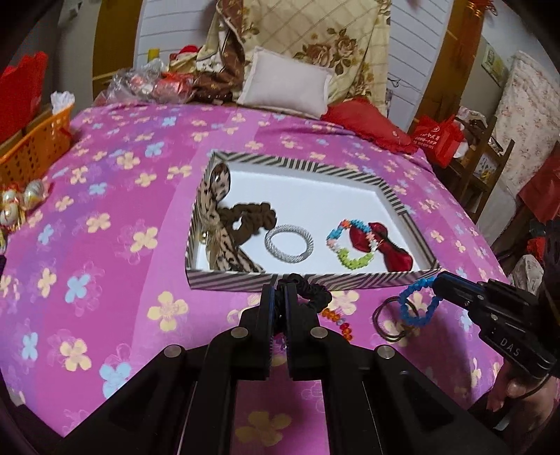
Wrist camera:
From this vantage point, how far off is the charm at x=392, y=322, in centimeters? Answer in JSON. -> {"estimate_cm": 21.5}
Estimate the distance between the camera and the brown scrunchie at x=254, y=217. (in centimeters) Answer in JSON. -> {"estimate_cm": 25.4}
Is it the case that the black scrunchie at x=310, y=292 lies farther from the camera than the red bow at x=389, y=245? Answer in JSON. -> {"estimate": false}
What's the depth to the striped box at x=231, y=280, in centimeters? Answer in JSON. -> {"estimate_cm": 18.7}
